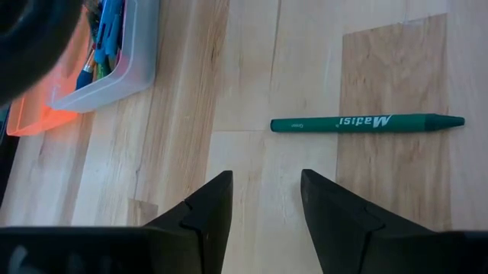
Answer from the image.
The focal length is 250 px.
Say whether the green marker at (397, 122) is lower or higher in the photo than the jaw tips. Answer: Higher.
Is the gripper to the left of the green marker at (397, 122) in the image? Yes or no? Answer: Yes.
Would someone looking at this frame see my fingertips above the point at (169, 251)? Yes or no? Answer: Yes.
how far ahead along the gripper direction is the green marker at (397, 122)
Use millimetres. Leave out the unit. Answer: 12
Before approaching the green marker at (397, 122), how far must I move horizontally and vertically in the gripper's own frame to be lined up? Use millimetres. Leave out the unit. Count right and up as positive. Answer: (59, 24)
